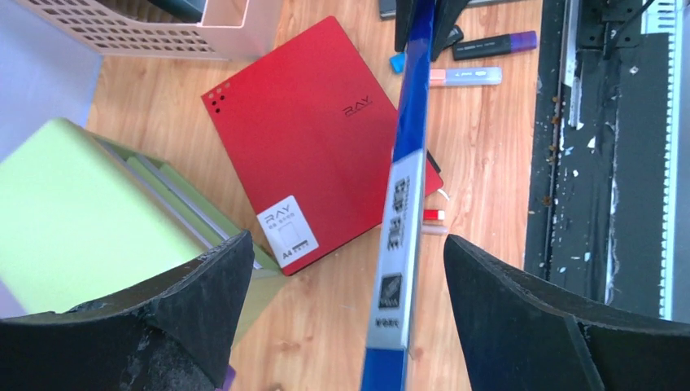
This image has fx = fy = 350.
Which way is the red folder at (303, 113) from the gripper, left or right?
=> left
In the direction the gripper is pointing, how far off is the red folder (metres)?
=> 0.326
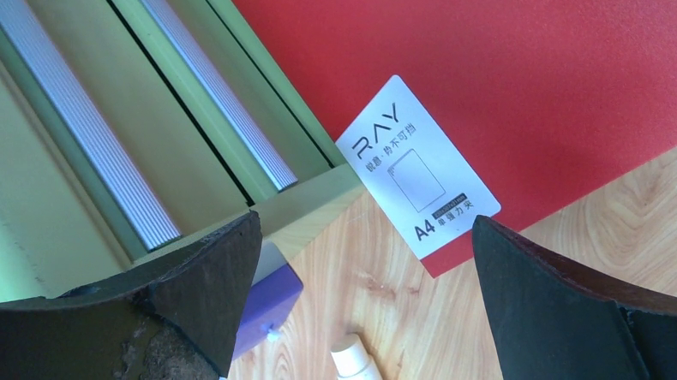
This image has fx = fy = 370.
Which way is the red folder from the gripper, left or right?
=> right
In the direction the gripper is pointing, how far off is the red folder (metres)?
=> 0.039
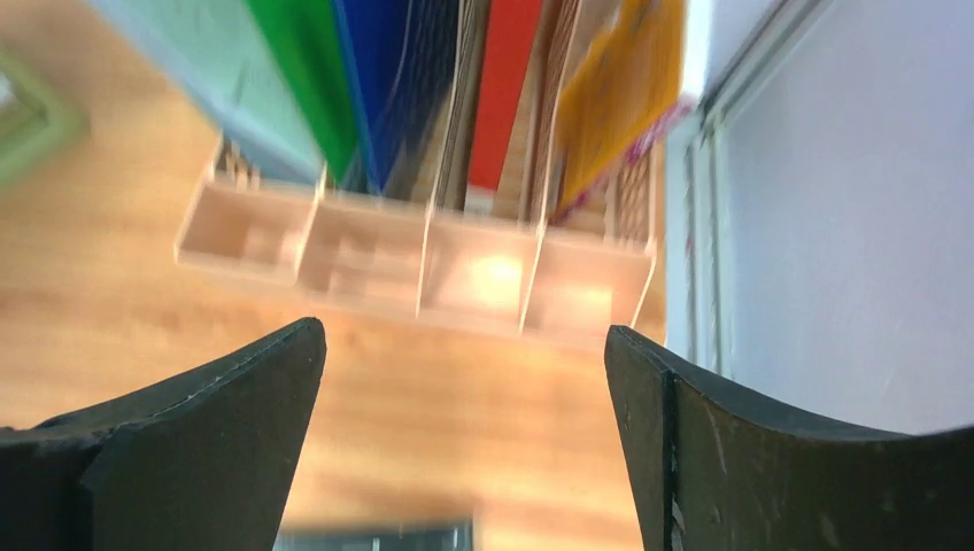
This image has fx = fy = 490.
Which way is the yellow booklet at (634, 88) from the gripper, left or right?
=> right
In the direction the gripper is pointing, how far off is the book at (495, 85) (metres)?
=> 0.152
